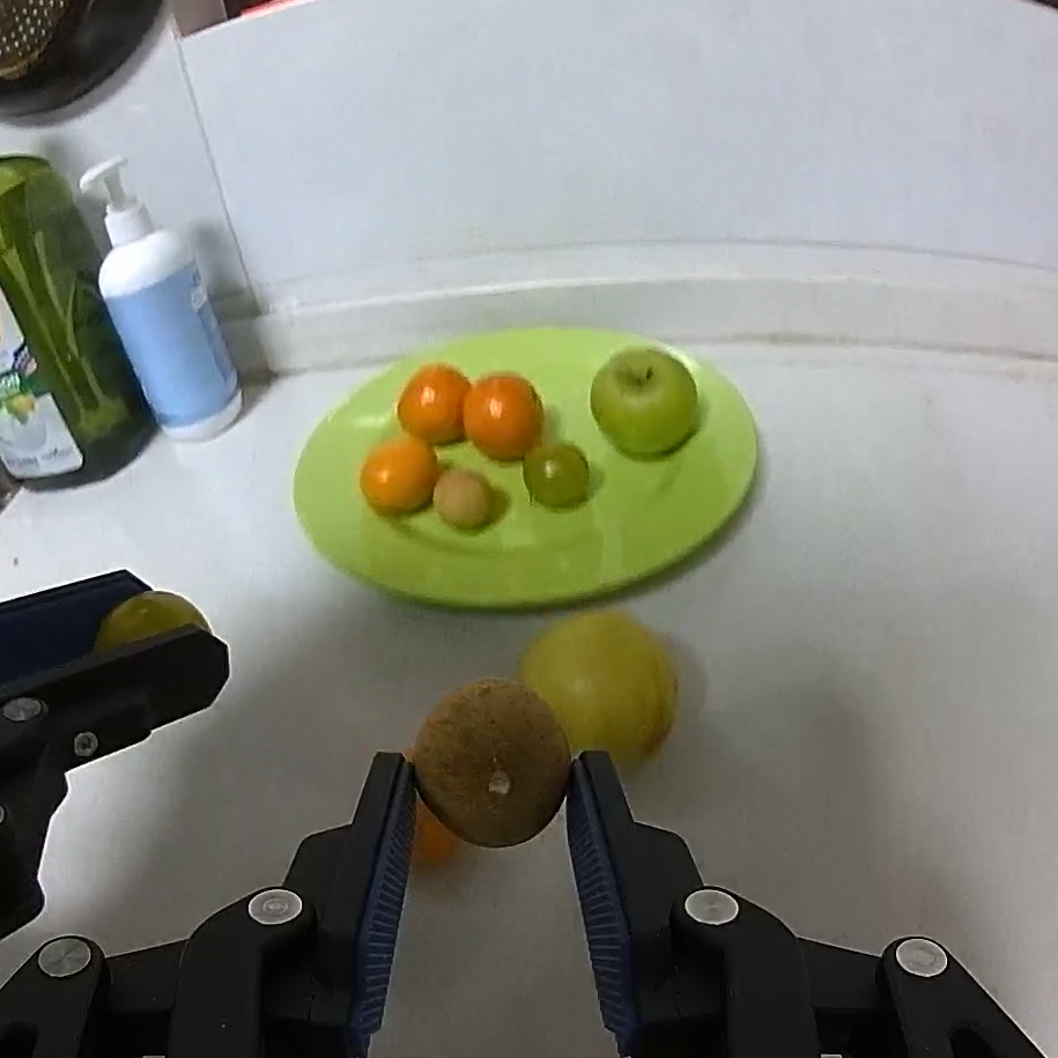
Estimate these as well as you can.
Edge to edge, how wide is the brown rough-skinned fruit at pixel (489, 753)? About 1.0 inches across.
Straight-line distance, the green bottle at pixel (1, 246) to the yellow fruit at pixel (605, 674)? 15.2 inches
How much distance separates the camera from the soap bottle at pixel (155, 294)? That's 13.8 inches.
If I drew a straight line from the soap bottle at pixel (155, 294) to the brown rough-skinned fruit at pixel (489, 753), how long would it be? ~14.1 inches
